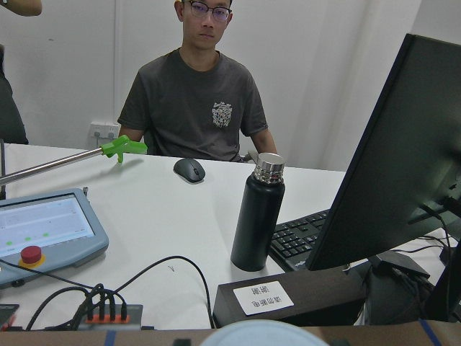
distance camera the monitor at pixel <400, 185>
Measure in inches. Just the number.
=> 17.6
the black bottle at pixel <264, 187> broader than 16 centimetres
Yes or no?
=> no
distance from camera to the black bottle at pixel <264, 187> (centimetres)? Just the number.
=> 56.3
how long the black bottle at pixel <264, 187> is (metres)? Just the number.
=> 0.230
